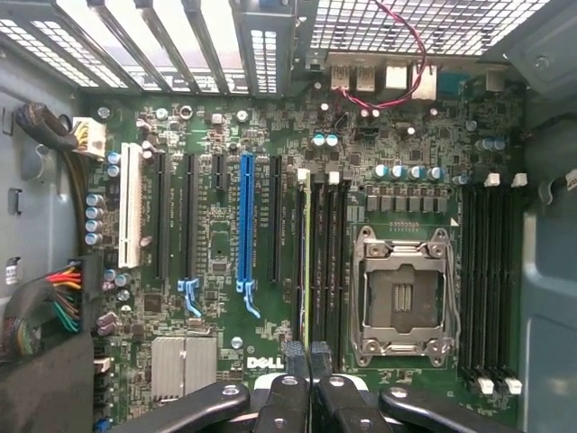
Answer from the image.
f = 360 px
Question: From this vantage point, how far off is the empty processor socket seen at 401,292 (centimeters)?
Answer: 25.9

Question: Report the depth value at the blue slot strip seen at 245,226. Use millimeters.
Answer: 254

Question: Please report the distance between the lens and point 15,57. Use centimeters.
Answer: 19.1

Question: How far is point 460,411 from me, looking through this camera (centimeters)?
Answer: 8.1

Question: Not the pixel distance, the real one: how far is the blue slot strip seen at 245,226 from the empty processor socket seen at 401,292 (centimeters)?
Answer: 12.3

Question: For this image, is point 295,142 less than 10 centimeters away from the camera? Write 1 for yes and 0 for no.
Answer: 0

